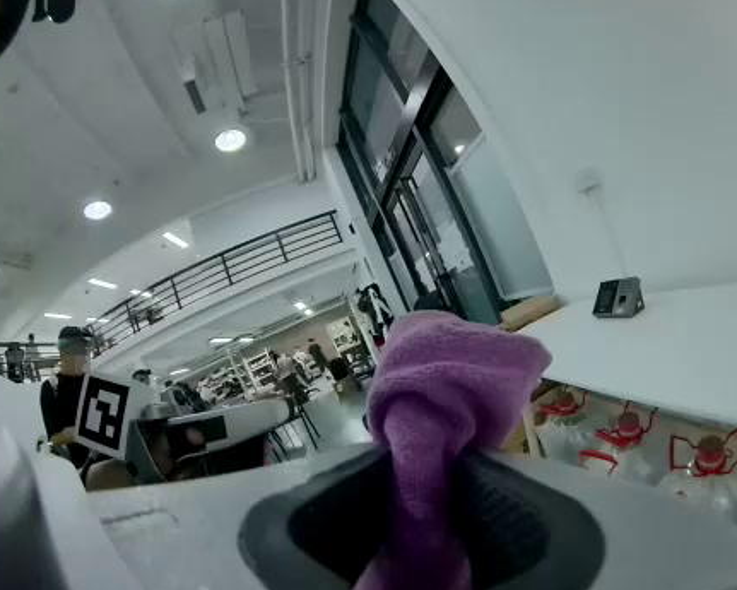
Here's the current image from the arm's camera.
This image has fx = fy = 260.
(1) dist the purple cloth at 448,383 to the surface at 575,231?
Solution: Somewhere around 1.23 metres.
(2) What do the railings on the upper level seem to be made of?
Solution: Dark metal
(3) From where the camera sits, does the surface at 472,173 lie nearer than the surface at 395,173?
Solution: Yes
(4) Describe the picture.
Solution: A gripper holds up a purple cloth in a large, white-walled indoor space with an upper-level railing, tall dark-framed glass doors, people in the background and clear bottles with red handles on the right.
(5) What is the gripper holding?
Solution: A purple cloth
(6) How much distance separates the camera from the purple cloth at 448,383?
Solution: Around 0.09 metres.
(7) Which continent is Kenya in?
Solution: Kenya is in Africa.
(8) How much distance separates the camera from the surface at 575,231?
Solution: Maybe 0.90 metres.
